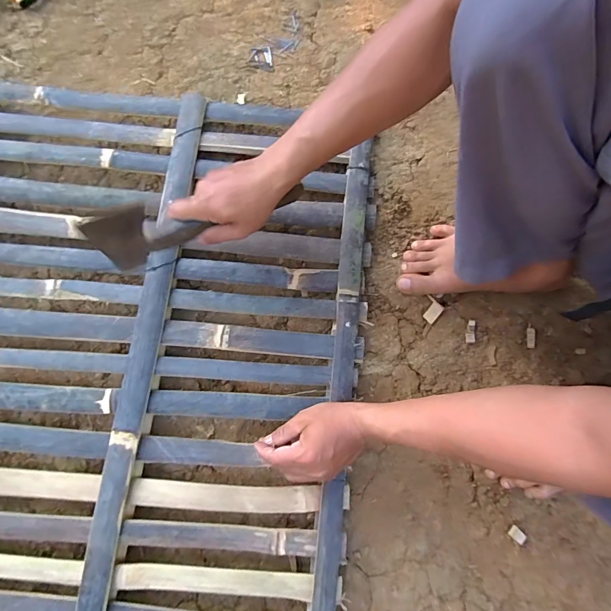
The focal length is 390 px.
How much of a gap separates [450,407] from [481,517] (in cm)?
26.1

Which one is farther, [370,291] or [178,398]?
[370,291]

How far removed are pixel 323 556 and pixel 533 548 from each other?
1.001 ft

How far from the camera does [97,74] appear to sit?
0.660 m

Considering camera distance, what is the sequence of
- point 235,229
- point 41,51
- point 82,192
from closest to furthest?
point 235,229 < point 82,192 < point 41,51

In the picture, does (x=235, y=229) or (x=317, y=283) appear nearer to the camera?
(x=235, y=229)

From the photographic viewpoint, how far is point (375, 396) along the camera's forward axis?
560 mm

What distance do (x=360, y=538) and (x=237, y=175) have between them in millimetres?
493

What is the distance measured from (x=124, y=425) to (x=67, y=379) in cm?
13.3

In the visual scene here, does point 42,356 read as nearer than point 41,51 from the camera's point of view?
Yes

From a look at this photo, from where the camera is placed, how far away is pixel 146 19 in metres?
0.676

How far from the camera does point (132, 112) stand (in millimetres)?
605

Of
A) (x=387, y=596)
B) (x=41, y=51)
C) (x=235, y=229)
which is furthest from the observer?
(x=41, y=51)

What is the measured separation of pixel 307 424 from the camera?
46.1cm

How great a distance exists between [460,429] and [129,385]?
15.86 inches

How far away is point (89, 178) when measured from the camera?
0.612 m

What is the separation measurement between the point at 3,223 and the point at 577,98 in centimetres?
67.7

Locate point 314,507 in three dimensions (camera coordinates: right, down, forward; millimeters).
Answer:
(12, 260, 498)

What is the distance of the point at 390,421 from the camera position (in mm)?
428

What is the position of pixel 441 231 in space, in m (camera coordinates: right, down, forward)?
(0.204, -0.110, 0.577)

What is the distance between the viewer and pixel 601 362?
570 millimetres

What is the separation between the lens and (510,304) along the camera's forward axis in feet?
1.897

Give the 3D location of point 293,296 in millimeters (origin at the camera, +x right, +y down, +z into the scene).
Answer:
(-18, -14, 575)
